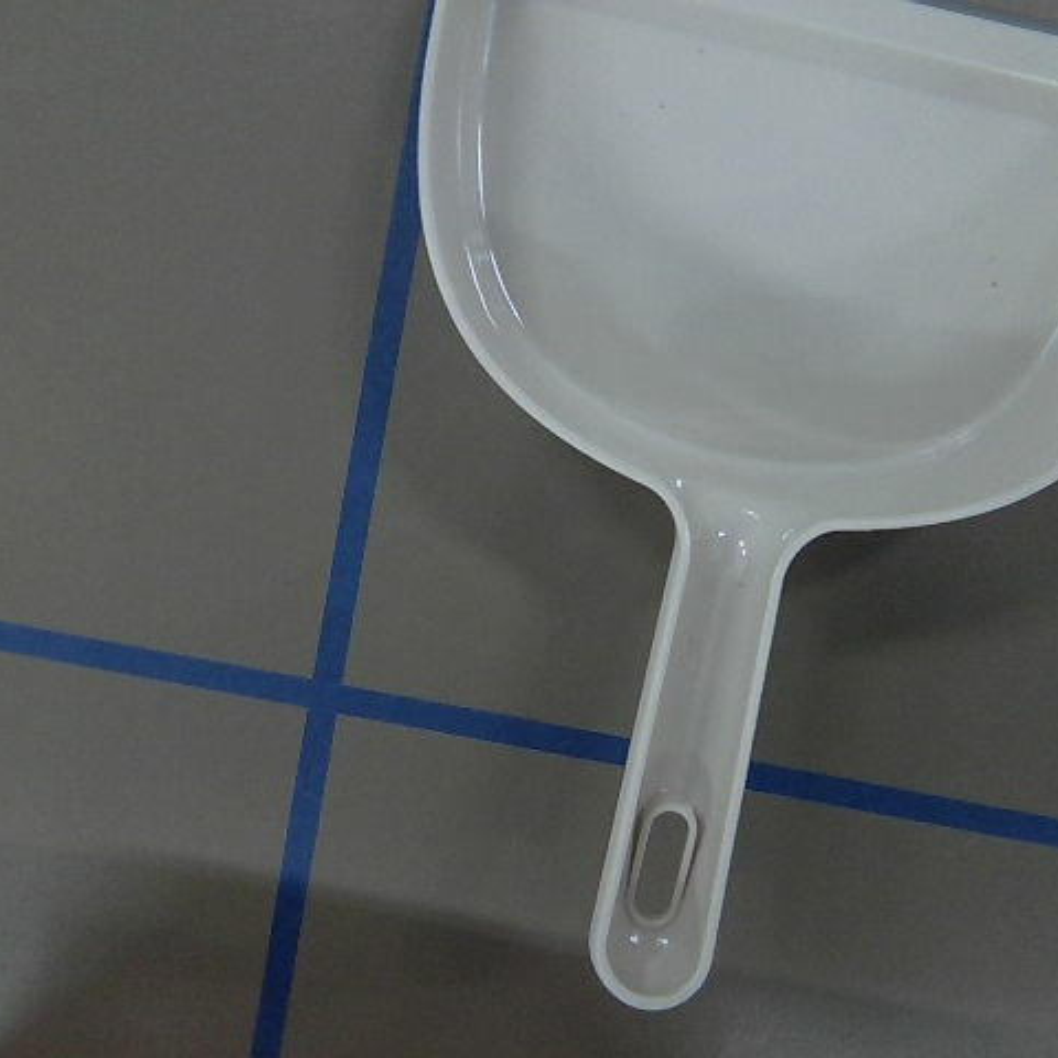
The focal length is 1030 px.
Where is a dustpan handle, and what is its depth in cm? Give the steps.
Location: (691, 750)
Edges: (639, 1005), (737, 512)
Span in the image = sqrt((737 - 639)^2 + (1005 - 512)^2) = 503 px
Actual span: about 13.0 cm
Distance from the camera = focal length * actual span / span in the image = 1030 * 13.0 / 503 = 26.6 cm
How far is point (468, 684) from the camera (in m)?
0.345
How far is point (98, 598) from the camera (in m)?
0.342
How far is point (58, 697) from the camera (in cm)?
34.6
